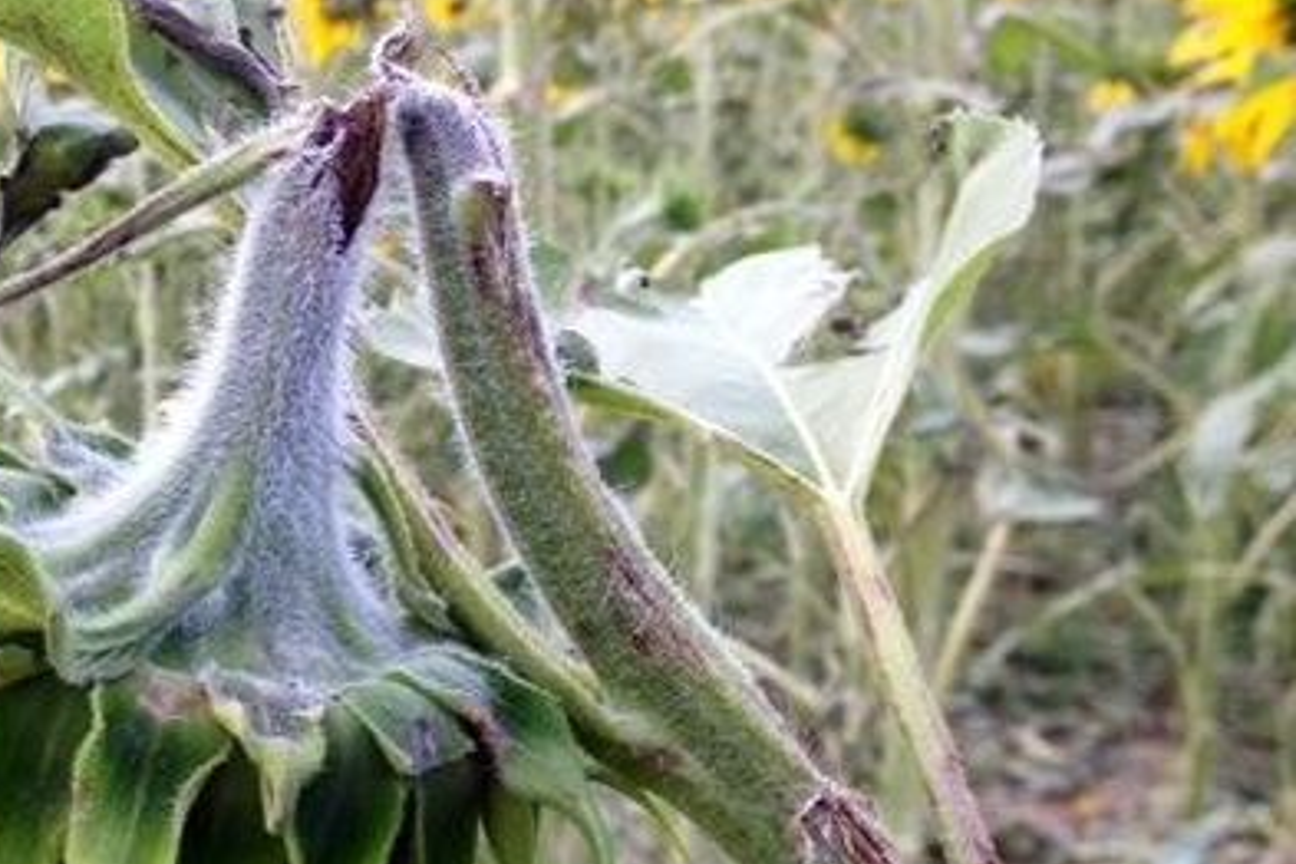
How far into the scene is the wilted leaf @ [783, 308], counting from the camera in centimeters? 77.6 cm
